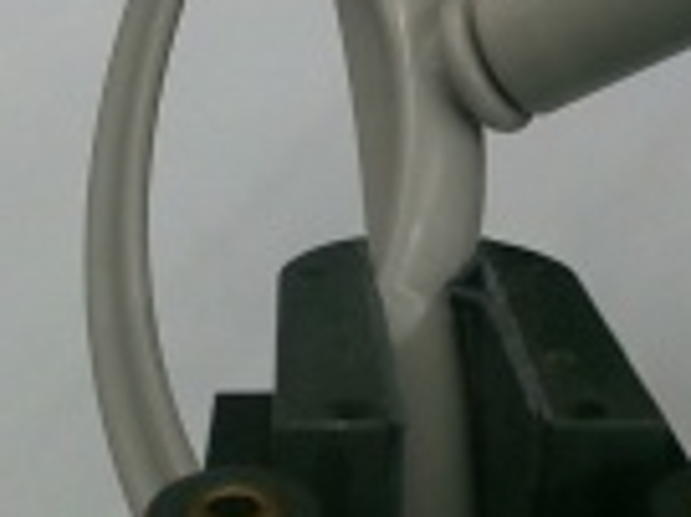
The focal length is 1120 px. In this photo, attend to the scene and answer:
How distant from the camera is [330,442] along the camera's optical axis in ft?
0.221

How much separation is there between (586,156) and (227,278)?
169mm

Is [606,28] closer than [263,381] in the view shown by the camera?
Yes

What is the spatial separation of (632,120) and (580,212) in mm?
64

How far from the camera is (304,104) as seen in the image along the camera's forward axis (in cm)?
46.4

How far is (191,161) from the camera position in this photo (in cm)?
43.6

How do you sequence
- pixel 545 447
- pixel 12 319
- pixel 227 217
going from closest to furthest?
pixel 545 447, pixel 12 319, pixel 227 217

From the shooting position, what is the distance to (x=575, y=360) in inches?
2.93

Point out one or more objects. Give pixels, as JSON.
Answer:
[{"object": "hanger", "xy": [406, 79]}]

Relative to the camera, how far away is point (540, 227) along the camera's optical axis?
0.447m

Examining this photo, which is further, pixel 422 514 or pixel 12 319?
pixel 12 319

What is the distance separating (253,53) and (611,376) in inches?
16.47

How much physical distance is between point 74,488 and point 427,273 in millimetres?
289

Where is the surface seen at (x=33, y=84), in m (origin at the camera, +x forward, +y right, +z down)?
(0.445, -0.126, -0.070)

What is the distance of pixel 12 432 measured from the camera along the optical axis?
35.7 cm

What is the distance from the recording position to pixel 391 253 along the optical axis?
0.086 m

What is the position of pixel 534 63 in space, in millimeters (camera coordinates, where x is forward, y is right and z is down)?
(85, 14, -15)

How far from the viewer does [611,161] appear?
47.5 centimetres
